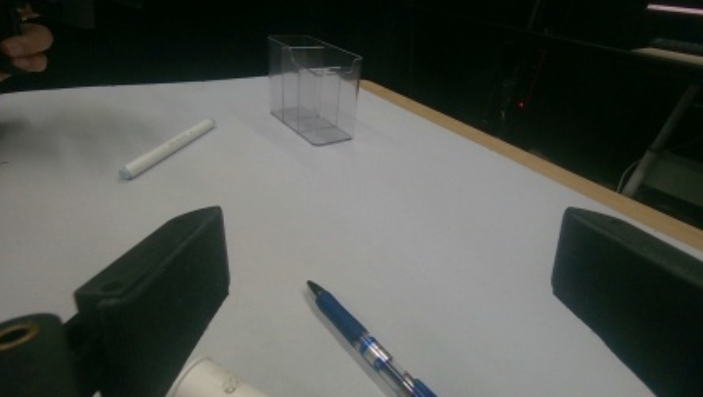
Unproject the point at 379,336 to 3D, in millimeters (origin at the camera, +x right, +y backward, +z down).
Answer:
(17, -220, 84)

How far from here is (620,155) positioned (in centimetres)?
154.8

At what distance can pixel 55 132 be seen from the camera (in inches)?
15.56

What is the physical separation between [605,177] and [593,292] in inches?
74.76

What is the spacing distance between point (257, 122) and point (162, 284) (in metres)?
0.443

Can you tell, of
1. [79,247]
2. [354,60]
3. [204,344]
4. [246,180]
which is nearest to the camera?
[204,344]

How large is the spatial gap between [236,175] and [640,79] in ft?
5.670

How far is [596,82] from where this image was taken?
1.594 meters

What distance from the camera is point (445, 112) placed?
1.655 meters

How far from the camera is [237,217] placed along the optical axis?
0.304 m

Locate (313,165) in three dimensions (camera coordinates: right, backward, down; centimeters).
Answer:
(-4.2, -39.6, -3.5)

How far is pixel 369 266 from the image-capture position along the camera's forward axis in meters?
0.272

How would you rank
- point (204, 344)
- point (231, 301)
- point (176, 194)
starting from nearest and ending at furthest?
point (204, 344)
point (231, 301)
point (176, 194)

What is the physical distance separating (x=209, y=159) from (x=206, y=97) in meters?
0.203

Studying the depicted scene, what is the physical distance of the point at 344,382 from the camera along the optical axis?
0.632ft

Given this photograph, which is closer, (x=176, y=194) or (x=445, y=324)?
(x=445, y=324)

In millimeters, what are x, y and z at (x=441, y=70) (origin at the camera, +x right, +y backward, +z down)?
(389, -1565, -552)

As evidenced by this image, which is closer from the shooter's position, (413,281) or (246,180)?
(413,281)

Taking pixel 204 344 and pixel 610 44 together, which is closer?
pixel 204 344

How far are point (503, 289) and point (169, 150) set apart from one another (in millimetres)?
341

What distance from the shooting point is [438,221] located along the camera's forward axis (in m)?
0.332

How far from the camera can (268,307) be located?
0.229m

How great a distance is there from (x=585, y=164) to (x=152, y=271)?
2.002m
